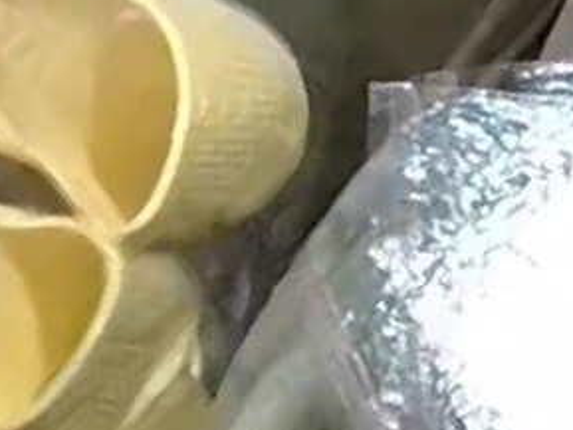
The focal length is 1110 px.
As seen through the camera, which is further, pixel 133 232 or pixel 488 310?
pixel 133 232

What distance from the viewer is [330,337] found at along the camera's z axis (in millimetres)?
410

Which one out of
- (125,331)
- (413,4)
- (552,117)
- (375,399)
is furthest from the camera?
(413,4)

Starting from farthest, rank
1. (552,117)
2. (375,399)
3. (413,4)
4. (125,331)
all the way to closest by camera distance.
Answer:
(413,4) → (125,331) → (552,117) → (375,399)

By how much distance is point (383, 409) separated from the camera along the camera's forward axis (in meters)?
0.400

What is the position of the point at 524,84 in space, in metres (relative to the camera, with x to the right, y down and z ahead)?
(0.095, -0.052, 0.447)

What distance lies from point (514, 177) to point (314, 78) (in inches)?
10.06

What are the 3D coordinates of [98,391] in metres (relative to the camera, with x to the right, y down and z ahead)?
(-0.087, 0.081, 0.508)

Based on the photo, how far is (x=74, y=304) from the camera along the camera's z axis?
0.468 meters

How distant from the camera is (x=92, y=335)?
0.473m

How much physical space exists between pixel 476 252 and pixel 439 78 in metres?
0.072

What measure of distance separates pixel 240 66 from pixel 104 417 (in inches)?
7.08

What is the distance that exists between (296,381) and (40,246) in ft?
0.420

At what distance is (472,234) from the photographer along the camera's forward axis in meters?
0.425

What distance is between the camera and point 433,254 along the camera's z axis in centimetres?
42.1

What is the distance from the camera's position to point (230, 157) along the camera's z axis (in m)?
0.513

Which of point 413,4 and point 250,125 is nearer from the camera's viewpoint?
point 250,125

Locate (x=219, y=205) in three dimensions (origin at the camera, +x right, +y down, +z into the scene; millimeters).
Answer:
(-33, -5, 534)

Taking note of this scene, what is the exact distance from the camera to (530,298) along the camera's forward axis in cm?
41.9

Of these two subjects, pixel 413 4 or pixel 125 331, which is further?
pixel 413 4

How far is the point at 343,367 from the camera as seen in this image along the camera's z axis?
1.334ft

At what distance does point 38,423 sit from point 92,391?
1.18 inches
